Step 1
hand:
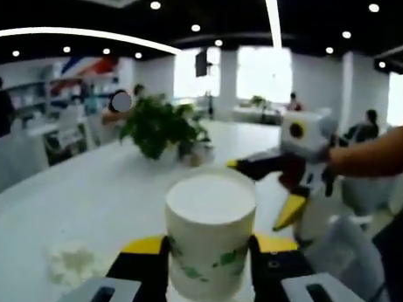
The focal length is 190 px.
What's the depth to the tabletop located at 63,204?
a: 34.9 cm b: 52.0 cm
b
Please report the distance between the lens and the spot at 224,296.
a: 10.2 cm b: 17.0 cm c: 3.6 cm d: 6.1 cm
a
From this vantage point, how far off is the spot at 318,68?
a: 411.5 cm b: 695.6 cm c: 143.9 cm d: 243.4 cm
a
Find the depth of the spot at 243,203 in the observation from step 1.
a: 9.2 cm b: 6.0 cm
a
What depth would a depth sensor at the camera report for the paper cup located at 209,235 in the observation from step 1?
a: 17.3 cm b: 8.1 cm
b
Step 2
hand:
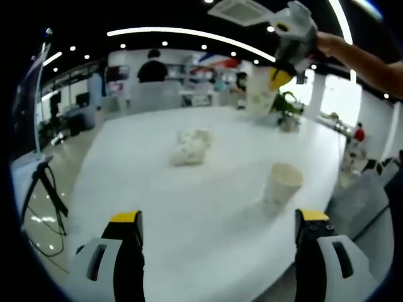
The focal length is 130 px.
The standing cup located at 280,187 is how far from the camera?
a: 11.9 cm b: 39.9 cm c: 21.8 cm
c
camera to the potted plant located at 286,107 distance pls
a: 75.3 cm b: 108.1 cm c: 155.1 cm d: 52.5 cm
a
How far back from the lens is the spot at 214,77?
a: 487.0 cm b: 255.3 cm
a
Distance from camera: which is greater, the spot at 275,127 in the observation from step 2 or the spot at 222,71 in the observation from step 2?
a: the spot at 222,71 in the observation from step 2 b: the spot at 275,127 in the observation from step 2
a
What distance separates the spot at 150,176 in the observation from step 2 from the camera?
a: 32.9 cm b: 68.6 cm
a
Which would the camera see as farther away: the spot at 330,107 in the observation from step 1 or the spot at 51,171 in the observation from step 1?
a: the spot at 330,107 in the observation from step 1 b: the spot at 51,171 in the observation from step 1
a
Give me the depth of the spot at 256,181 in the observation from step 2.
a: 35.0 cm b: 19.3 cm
a
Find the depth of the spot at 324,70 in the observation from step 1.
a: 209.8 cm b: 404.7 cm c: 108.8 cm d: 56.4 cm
b
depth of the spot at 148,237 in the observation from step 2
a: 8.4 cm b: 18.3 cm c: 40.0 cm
b
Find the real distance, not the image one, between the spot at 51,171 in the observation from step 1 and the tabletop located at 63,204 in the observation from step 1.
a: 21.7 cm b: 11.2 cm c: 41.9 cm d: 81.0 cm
c
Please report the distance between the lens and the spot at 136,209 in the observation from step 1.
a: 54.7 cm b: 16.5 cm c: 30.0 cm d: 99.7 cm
a
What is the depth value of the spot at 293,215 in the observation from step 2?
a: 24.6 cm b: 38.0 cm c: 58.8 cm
a
